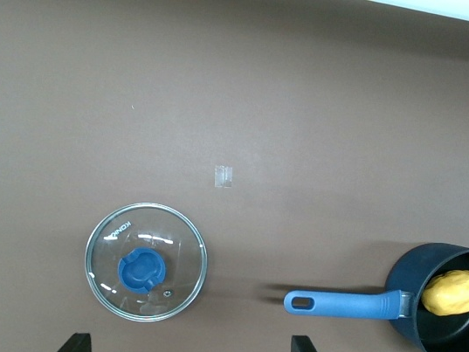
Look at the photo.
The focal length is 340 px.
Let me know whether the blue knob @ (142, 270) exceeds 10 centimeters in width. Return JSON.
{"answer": false}
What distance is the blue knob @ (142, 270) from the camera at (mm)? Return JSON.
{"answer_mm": 437}
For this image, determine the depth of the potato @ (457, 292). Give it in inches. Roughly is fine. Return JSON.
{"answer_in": 18}
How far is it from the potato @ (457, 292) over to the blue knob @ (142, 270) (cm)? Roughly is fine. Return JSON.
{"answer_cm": 42}
